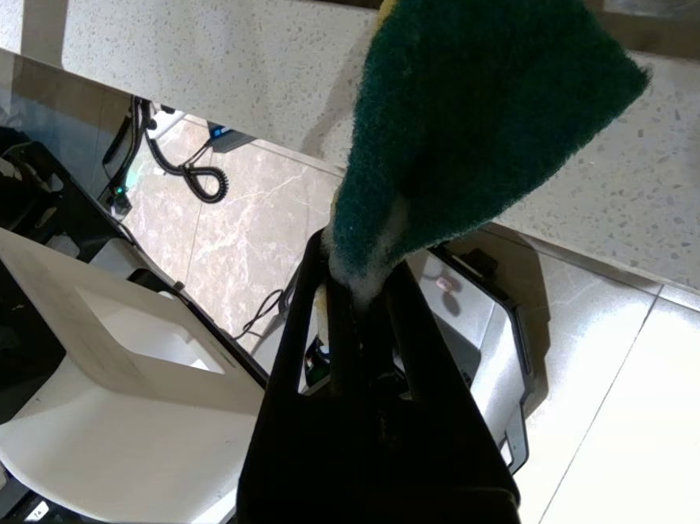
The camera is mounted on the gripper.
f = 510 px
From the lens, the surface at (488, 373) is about 91.5 centimetres away.
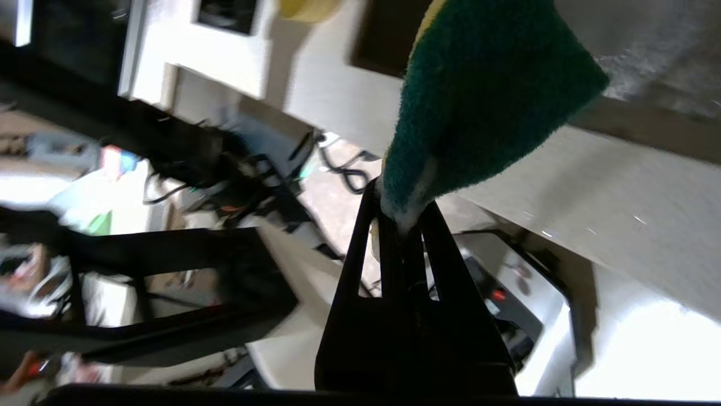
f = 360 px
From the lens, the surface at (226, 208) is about 63.8 centimetres away.
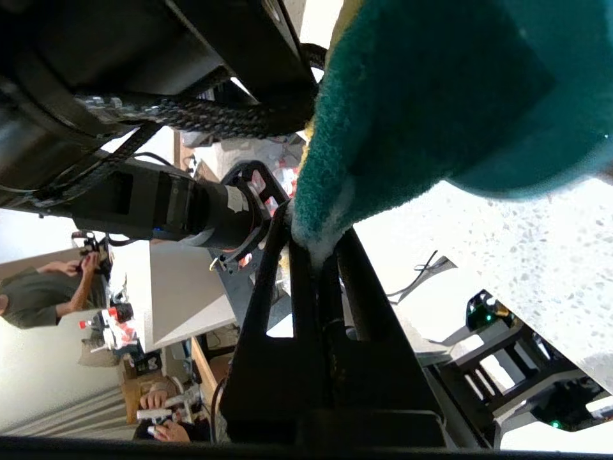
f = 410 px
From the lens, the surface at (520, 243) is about 25.5 centimetres away.
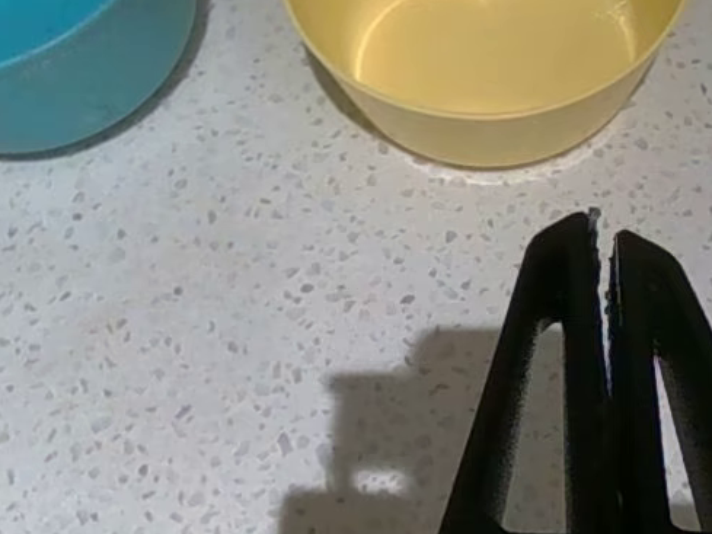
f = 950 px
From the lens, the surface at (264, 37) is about 32.4 centimetres away.
